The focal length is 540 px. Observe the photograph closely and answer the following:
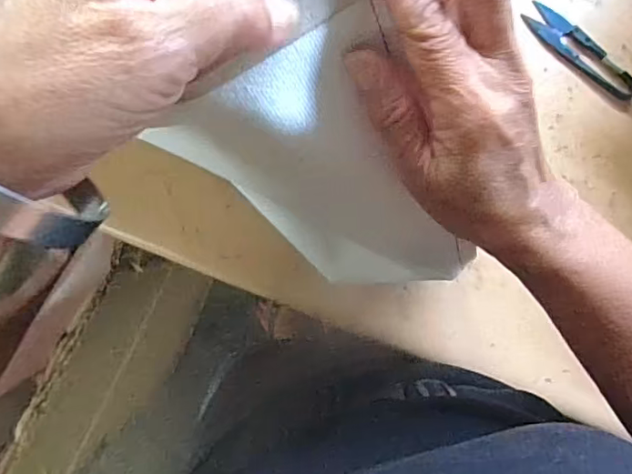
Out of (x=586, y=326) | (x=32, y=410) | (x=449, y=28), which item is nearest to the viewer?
(x=449, y=28)

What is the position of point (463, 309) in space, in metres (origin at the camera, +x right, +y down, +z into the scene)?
(0.105, 0.050, 0.366)

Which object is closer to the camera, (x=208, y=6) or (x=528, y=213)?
(x=208, y=6)

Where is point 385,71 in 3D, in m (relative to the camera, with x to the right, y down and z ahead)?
(0.025, -0.057, 0.179)

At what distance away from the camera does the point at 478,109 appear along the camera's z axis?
0.168 metres

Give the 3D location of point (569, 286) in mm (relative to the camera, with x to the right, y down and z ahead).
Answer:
(110, 21, 219)

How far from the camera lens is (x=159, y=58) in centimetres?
13.0

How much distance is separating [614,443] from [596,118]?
236mm

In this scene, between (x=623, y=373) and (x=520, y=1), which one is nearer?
(x=623, y=373)

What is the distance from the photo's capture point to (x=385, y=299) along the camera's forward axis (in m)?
0.367

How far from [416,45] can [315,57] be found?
3.4 centimetres

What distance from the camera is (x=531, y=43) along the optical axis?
14.11 inches

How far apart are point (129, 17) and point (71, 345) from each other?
41.4cm

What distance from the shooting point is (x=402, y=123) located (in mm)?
183

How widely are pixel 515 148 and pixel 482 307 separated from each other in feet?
0.684

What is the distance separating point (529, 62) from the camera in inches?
14.20

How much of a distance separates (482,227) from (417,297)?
172mm

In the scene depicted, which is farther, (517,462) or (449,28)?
(517,462)

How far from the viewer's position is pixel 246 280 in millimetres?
375

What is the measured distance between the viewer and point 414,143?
0.186 m

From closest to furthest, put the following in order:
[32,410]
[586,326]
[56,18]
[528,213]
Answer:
[56,18], [528,213], [586,326], [32,410]

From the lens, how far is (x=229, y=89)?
6.99 inches

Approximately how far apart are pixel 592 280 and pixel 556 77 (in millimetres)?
205
